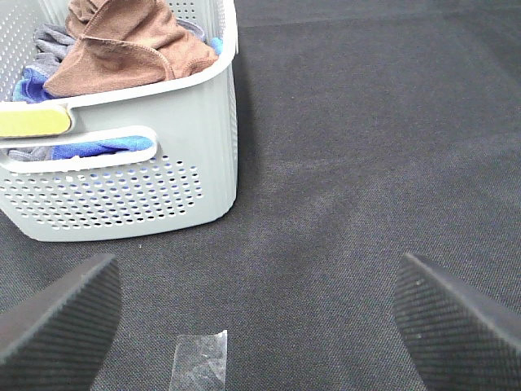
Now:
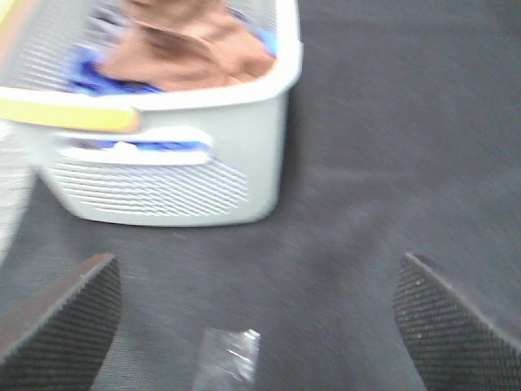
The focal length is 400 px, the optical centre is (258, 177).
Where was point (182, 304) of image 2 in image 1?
[148, 313]
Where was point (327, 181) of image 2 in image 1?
[288, 173]
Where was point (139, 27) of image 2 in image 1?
[80, 39]
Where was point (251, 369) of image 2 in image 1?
[224, 370]
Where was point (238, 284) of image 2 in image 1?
[205, 286]
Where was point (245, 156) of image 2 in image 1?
[193, 149]
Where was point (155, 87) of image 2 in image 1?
hidden
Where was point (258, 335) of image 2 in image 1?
[230, 334]
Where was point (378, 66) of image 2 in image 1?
[328, 61]
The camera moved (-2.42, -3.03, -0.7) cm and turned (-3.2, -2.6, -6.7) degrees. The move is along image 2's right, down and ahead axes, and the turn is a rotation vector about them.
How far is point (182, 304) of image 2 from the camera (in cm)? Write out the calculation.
Match in image 1: (148, 313)
Lens distortion: small
With the camera's turn undone = (148, 313) rotated by (3.2, 2.6, 6.7) degrees = (156, 275)
Shift in y = 275 - 304 = -29 px
Pixels from centre = 275 - 177 = 98 px
Depth = (focal length * move down - pixels from centre * move ahead) / shift = (400 * (-3.03) - 98 * (-0.7)) / (-29) = (-1212 - (-68.6)) / (-29) = -1143.4 / (-29) = 39.4 cm
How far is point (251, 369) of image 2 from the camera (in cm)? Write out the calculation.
Match in image 1: (224, 370)
Lens distortion: small
With the camera's turn undone = (224, 370) rotated by (3.2, 2.6, 6.7) degrees = (222, 338)
Shift in y = 338 - 369 = -31 px
Pixels from centre = 338 - 177 = 161 px
Depth = (focal length * move down - pixels from centre * move ahead) / shift = (400 * (-3.03) - 161 * (-0.7)) / (-31) = (-1212 - (-112.7)) / (-31) = -1099.3 / (-31) = 35.5 cm
